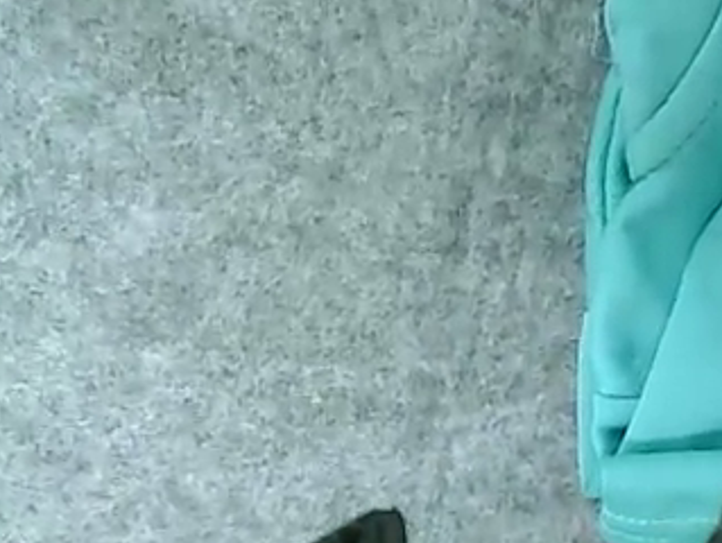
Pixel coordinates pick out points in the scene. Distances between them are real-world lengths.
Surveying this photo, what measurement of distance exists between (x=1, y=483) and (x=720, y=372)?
0.16 meters

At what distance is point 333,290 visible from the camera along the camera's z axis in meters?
0.22

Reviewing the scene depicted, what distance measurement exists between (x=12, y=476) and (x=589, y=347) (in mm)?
131

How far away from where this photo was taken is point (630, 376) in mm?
201

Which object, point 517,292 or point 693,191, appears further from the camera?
point 517,292

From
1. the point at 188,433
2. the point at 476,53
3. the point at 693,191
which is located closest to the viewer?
the point at 693,191

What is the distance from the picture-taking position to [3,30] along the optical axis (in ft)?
0.70

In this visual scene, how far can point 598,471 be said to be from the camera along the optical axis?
0.698 ft

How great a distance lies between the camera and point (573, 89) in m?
0.20

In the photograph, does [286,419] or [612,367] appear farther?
[286,419]

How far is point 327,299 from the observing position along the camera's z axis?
21.7 centimetres

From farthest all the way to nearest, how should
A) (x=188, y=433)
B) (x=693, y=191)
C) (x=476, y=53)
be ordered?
(x=188, y=433) > (x=476, y=53) > (x=693, y=191)

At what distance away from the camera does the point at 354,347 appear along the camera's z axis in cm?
21.9

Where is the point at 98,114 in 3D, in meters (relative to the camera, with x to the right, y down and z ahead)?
(-0.052, -0.031, 0.215)

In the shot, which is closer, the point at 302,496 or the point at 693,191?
the point at 693,191

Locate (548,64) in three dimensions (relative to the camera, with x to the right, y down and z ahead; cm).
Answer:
(3.7, -4.0, 20.2)

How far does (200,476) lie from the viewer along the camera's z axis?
22.9 cm

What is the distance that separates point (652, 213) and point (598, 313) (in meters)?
0.02

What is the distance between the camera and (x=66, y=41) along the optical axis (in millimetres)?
212

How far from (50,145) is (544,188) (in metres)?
0.10

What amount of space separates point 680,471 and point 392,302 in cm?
6.9

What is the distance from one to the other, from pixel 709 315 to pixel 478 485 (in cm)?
6.4

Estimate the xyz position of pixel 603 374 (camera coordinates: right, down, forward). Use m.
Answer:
(0.049, 0.021, 0.203)
